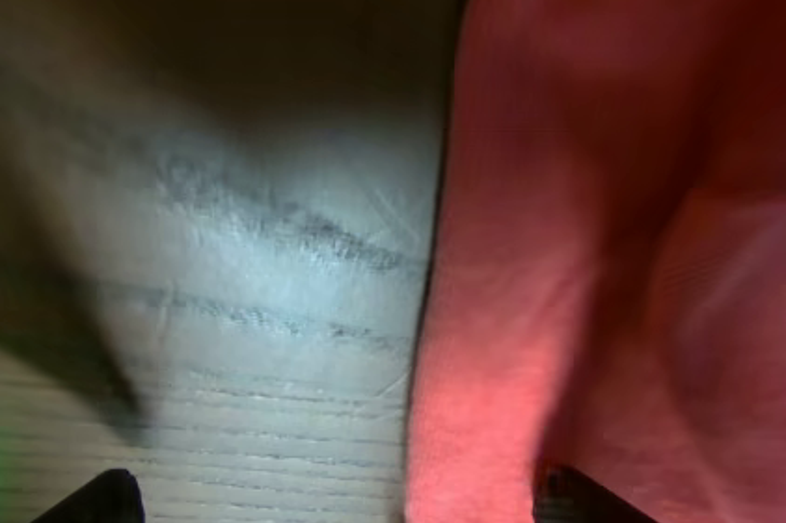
Is the red cloth at 677,332 left or right of the robot hand?
=> From what I can see, right.
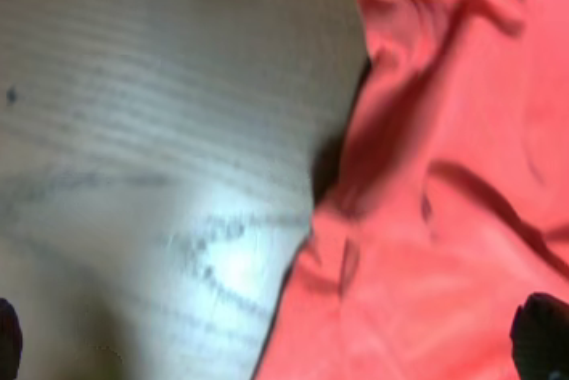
Is the red cloth at 561,152 left or right of the robot hand?
=> From what I can see, right.
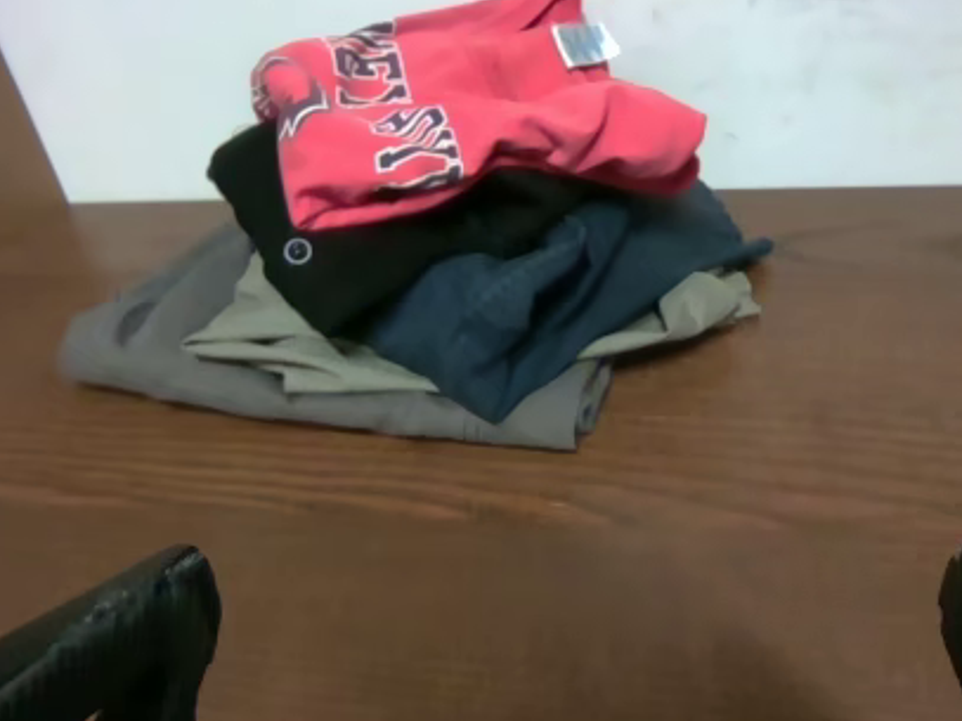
Is the black garment at 343,268 left or right of the robot hand?
=> From what I can see, left.
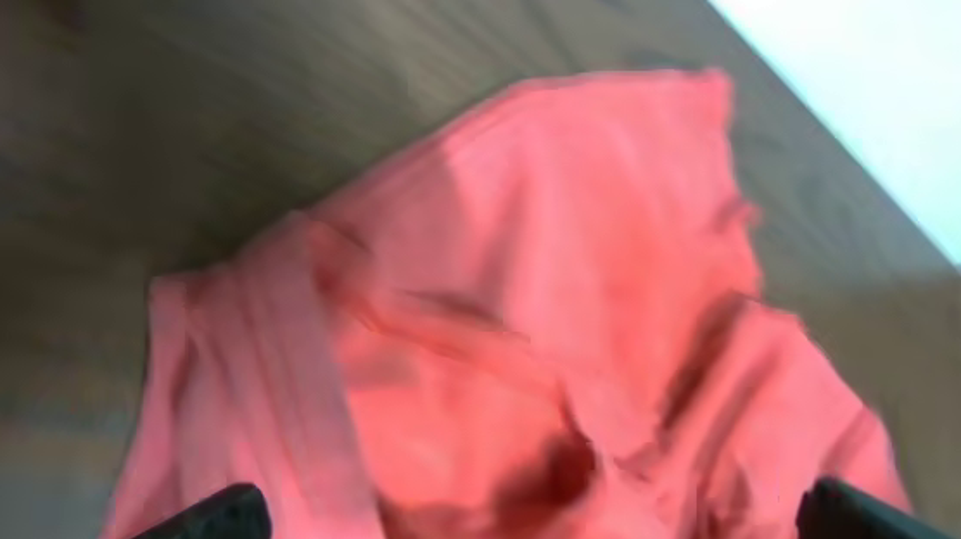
Is the red cloth at 509,394 left or right of the robot hand?
=> From what I can see, left.
